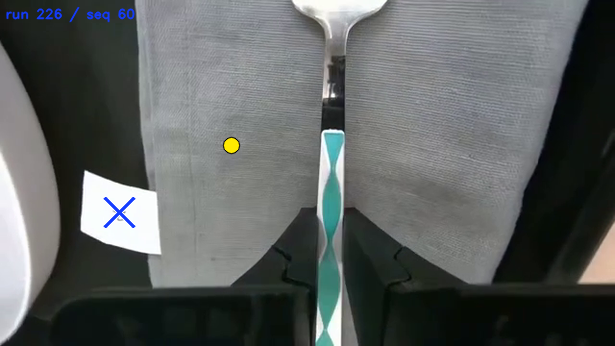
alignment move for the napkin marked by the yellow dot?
It needs 36 mm to the left and 27 mm up.
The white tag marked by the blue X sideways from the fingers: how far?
Just about 84 mm to the left.
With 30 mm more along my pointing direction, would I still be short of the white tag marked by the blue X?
no
